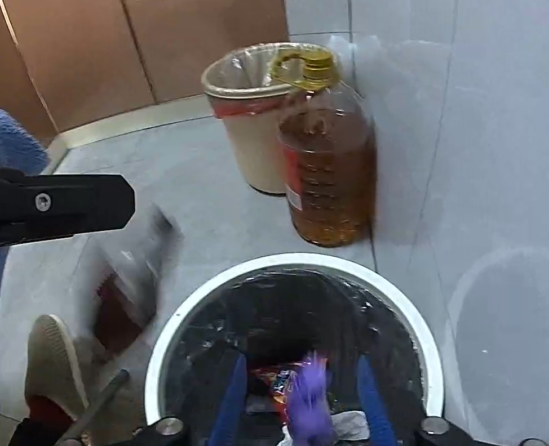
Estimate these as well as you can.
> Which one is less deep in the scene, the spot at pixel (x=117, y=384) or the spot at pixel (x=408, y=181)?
spot at pixel (x=408, y=181)
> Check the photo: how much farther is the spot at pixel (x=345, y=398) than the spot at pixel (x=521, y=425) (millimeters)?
264
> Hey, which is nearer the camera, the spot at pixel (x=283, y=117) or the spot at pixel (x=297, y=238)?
spot at pixel (x=283, y=117)
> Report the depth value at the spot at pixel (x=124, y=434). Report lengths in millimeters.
470
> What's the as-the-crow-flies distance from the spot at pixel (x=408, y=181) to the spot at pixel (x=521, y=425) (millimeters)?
278
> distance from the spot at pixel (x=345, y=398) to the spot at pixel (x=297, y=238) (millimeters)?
373
